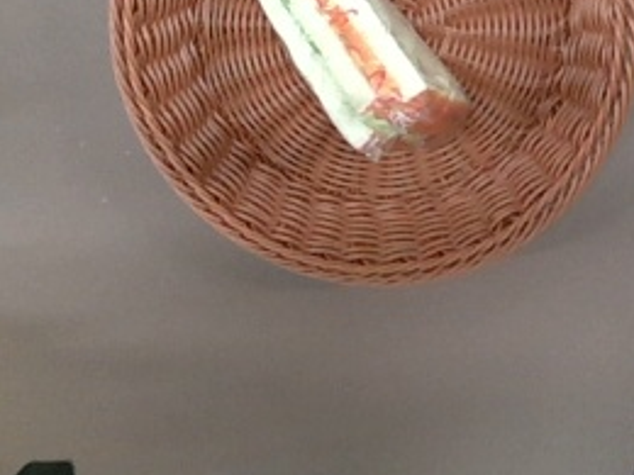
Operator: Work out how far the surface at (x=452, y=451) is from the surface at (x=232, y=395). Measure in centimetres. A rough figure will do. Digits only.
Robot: 16
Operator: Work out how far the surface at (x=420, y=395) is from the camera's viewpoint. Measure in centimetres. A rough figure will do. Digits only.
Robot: 65
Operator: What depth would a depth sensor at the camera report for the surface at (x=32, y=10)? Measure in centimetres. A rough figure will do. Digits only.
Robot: 59
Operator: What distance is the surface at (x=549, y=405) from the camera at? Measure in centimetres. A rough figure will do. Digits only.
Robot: 64
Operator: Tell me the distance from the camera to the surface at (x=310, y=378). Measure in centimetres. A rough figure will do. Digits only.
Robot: 65
